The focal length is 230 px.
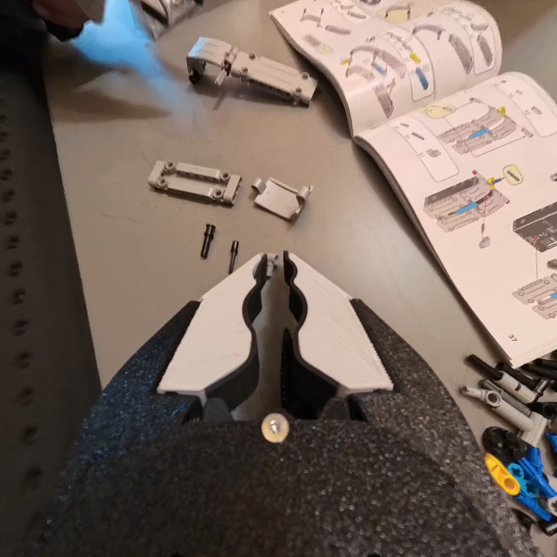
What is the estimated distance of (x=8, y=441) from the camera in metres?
0.13

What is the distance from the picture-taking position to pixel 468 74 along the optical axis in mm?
182

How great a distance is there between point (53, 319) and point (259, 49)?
289 mm

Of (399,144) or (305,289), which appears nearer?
(305,289)

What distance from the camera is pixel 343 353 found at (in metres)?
0.07

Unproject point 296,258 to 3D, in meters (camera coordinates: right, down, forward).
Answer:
(0.010, -0.011, 0.124)

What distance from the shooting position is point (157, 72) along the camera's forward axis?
229mm

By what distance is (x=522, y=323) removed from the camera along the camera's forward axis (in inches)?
5.34

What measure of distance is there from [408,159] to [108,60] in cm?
31.2

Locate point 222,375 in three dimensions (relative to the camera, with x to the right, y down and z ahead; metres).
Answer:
(-0.016, 0.028, 0.067)

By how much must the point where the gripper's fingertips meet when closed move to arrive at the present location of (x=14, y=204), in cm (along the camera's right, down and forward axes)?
(-19.7, -4.0, 2.3)

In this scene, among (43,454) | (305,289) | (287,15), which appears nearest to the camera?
(305,289)

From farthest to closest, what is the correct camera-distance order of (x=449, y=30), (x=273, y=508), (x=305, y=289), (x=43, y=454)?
(x=449, y=30)
(x=43, y=454)
(x=305, y=289)
(x=273, y=508)

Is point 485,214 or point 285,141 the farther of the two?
point 285,141

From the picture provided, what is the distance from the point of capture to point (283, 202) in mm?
176

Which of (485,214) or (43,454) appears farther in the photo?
(485,214)

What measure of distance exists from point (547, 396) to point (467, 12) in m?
0.28

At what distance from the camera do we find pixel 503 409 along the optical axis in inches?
4.84

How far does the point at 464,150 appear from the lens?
0.528 feet

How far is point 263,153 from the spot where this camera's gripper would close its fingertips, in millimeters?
97

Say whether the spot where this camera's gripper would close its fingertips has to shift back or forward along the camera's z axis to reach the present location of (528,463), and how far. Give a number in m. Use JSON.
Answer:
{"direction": "back", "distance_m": 0.036}

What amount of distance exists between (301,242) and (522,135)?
16.9 centimetres

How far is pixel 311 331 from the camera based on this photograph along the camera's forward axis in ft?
0.27

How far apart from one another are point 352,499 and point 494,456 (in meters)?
0.14

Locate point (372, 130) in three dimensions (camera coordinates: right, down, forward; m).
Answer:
(0.072, -0.114, 0.180)

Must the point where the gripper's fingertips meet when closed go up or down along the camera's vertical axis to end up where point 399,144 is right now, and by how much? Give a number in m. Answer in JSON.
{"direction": "up", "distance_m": 0.080}

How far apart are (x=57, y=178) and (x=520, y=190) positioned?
35.3 centimetres
